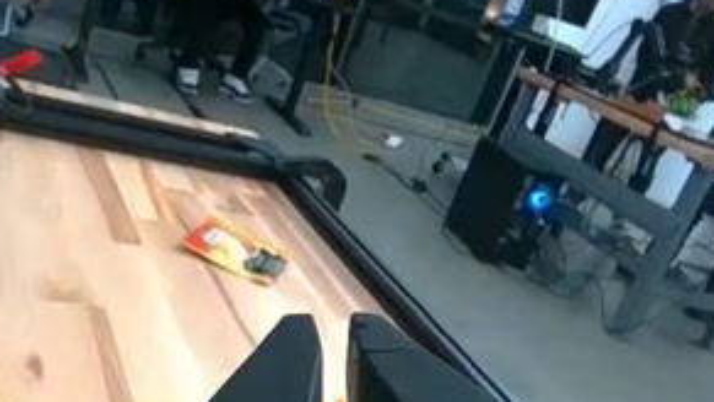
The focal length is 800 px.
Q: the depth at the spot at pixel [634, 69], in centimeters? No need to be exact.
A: I'd say 356 centimeters.
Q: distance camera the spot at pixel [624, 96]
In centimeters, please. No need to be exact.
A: About 350 centimeters from the camera.
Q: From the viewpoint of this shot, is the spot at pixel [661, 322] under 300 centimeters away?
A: No
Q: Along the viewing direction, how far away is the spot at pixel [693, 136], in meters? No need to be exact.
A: Approximately 3.22 meters.
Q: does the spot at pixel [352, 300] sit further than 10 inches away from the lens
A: Yes
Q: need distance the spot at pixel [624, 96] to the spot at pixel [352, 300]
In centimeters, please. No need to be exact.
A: It's about 313 centimeters.
